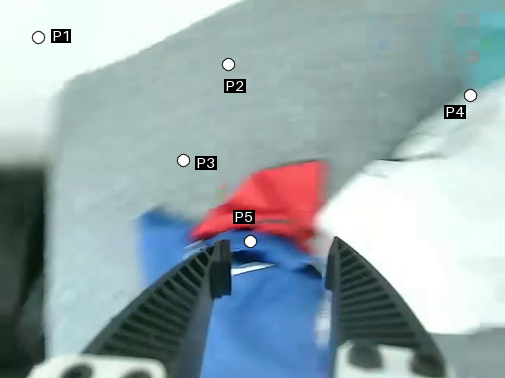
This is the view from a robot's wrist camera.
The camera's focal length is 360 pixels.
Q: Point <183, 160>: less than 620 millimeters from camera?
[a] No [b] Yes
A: b
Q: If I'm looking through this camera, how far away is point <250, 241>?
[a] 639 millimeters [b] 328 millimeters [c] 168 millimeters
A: b
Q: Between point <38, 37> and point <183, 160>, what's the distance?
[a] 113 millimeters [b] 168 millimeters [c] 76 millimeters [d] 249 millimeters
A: d
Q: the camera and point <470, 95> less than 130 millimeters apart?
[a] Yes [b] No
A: b
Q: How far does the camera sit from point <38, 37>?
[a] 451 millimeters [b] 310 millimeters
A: a
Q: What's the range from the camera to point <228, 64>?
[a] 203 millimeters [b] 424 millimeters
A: b
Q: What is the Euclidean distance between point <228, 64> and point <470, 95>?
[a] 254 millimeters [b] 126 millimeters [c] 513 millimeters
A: a
